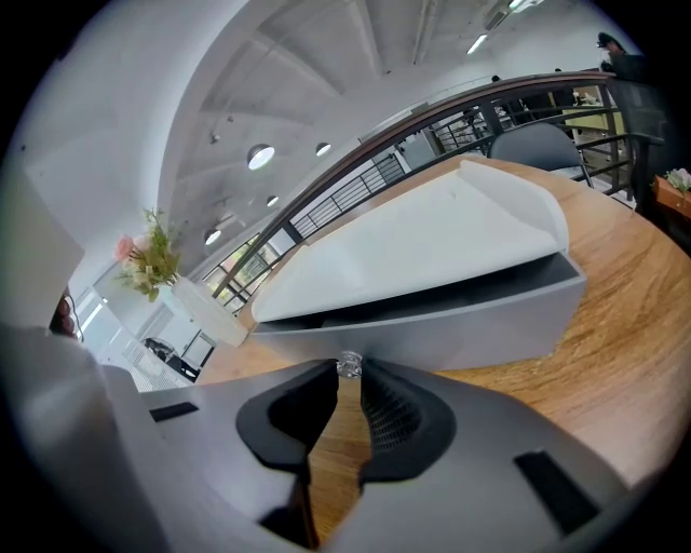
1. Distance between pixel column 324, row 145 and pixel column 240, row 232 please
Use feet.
13.1
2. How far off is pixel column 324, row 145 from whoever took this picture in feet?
14.2
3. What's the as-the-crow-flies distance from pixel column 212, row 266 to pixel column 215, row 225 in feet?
4.2
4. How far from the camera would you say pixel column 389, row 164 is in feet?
17.2
